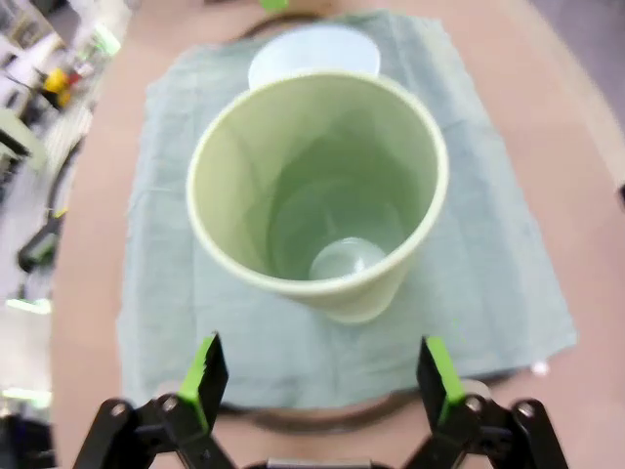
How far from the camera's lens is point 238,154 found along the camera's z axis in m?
0.139

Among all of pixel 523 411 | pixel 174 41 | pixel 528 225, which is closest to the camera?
pixel 523 411

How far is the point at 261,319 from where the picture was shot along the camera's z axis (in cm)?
25.8

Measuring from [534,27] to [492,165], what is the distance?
203.9 cm

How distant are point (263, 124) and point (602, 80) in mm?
2093

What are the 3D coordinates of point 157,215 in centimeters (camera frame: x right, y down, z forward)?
(-14.3, -2.4, 29.6)

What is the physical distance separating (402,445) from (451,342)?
80mm

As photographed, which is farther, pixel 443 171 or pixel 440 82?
pixel 440 82

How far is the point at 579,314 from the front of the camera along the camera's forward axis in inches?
8.56

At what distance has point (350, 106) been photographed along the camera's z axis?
13.5cm

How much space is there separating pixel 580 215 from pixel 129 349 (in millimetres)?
413

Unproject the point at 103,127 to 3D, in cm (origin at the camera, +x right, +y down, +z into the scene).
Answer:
(-28.8, -15.5, 40.0)

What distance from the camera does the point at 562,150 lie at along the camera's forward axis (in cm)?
26.7

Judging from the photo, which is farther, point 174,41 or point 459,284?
point 174,41

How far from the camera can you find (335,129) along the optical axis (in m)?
0.151

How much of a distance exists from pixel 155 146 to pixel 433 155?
0.302 meters

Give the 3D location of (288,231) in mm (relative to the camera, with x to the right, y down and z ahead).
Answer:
(-16, -7, 206)

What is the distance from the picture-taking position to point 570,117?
0.277 meters

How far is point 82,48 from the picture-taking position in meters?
0.676

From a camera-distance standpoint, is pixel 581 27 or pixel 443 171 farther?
pixel 581 27

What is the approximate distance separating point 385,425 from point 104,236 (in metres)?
0.322

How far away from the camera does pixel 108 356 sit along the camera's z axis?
0.926 feet

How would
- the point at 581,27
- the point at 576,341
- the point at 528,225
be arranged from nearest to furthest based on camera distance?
the point at 576,341
the point at 528,225
the point at 581,27
